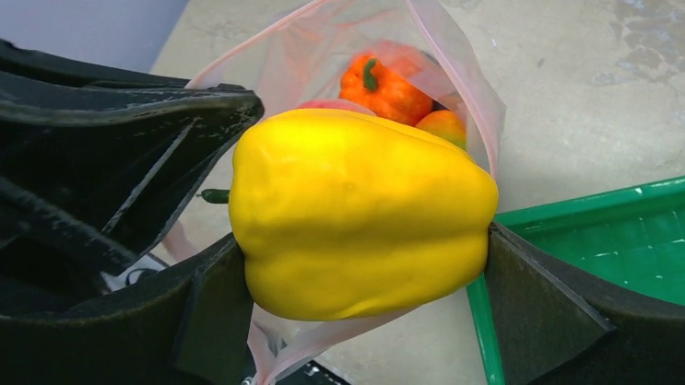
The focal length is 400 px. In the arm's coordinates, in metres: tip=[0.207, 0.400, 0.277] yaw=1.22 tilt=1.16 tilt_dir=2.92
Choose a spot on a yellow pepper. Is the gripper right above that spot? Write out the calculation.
Yellow pepper: pixel (363, 200)
Where the gripper would land: (372, 239)
Error right in the image ≈ 0.012 m (measured parallel to the ground, though from here the point appears left of the landing spot)
Error up in the image ≈ 0.002 m
Image right, in the arm's axes = (cos(yaw), sin(yaw)) = (cos(1.22), sin(1.22)) = (0.344, 0.939)
Image up, in the arm's axes = (-sin(yaw), cos(yaw)) = (-0.939, 0.344)
Move = error right * image right + error up * image up = 0.012 * (0.344, 0.939) + 0.002 * (-0.939, 0.344) = (0.002, 0.012) m
New position = tip + move = (0.207, 0.400) + (0.002, 0.012) = (0.209, 0.412) m
Distance to move = sqrt(0.002^2 + 0.012^2) = 0.012 m
Lined up (within 0.02 m)? 0.012 < 0.02, so yes
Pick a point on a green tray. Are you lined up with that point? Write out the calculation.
Green tray: pixel (681, 255)
Where the gripper would land: (372, 239)
Error right in the image ≈ 0.194 m
Error up in the image ≈ 0.014 m (measured parallel to the ground, though from here the point appears below the landing spot)
Image right, in the arm's axes = (cos(yaw), sin(yaw)) = (cos(1.22), sin(1.22)) = (0.344, 0.939)
Image up, in the arm's axes = (-sin(yaw), cos(yaw)) = (-0.939, 0.344)
Move = error right * image right + error up * image up = 0.194 * (0.344, 0.939) + 0.014 * (-0.939, 0.344) = (0.054, 0.187) m
New position = tip + move = (0.207, 0.400) + (0.054, 0.187) = (0.261, 0.587) m
Distance to move = sqrt(0.054^2 + 0.187^2) = 0.195 m
Lined up (within 0.02 m)? 0.195 >= 0.02, so no
